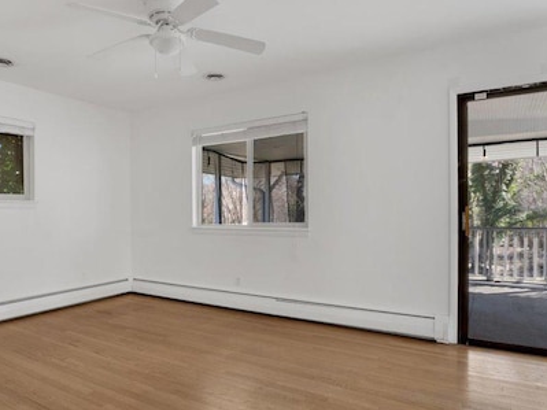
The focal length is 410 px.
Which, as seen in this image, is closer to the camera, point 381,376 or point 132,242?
point 381,376

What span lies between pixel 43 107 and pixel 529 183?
4.91m

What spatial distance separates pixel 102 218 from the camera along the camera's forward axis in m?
5.15

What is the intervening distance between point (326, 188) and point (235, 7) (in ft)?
6.52

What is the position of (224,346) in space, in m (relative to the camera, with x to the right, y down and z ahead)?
(-0.43, 1.21, 3.40)

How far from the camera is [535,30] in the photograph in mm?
3375

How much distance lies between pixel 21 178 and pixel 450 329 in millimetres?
4653

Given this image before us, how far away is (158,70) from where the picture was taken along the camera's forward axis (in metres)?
3.94

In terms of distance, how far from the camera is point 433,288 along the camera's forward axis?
3668mm

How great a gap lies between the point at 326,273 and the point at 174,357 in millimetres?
1773

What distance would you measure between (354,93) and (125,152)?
3.21 metres

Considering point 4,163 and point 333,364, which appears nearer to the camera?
point 333,364

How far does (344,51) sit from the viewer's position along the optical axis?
145 inches

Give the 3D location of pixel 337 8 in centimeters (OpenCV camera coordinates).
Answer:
(43, -134, 290)

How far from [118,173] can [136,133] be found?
2.03ft

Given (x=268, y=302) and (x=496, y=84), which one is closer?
(x=496, y=84)

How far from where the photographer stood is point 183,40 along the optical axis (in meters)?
2.77

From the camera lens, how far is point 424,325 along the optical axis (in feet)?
12.1

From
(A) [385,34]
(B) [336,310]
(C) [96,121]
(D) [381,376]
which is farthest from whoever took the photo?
(C) [96,121]

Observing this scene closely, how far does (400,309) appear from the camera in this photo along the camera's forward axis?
3797 millimetres

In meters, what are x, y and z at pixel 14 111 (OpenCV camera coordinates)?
(-2.81, -1.01, 4.18)

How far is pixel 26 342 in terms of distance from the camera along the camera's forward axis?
3.36 m

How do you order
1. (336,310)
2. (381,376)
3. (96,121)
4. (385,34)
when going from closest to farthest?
(381,376), (385,34), (336,310), (96,121)
